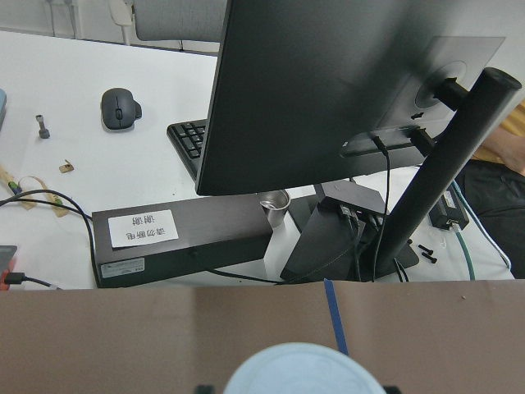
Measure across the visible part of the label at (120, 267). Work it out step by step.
Actual span ~ 4.9 cm
Edges: (101, 272), (143, 263)
Span in pixels = sqrt((143 - 101)**2 + (272 - 263)**2) = 43 px
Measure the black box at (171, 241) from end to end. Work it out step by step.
Actual span ~ 22.4 cm
Edges: (96, 251), (271, 228)
Span in pixels = sqrt((271 - 96)**2 + (251 - 228)**2) = 177 px
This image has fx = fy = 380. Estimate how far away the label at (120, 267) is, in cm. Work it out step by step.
Depth = focal length * actual span / span in pixels = 380 * 4.9 / 43 = 43.3 cm
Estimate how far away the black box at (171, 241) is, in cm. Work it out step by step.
Depth = focal length * actual span / span in pixels = 380 * 22.4 / 177 = 48.1 cm
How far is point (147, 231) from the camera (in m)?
0.484
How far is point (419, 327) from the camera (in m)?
0.432
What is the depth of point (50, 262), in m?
0.501
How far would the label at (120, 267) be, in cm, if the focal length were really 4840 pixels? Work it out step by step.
Depth = focal length * actual span / span in pixels = 4840 * 4.9 / 43 = 551.5 cm
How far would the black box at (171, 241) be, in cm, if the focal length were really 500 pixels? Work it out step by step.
Depth = focal length * actual span / span in pixels = 500 * 22.4 / 177 = 63.3 cm
